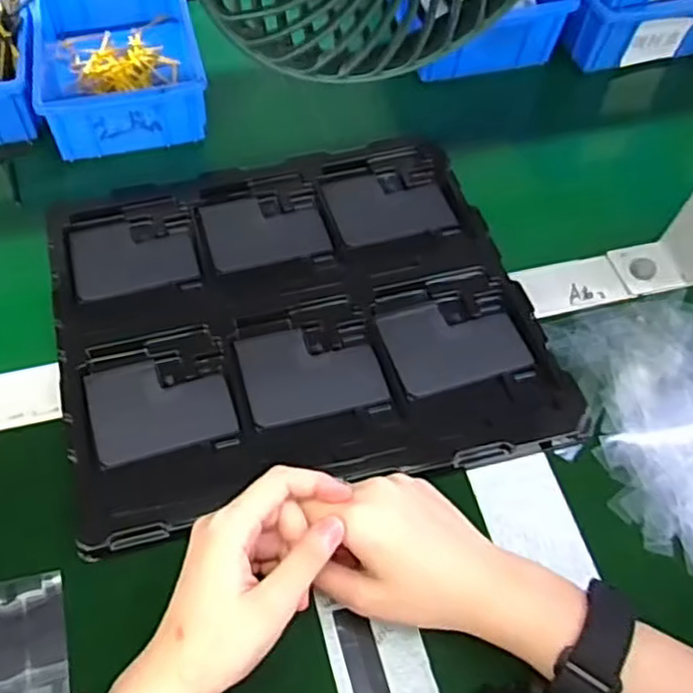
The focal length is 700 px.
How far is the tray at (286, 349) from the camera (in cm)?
49.5
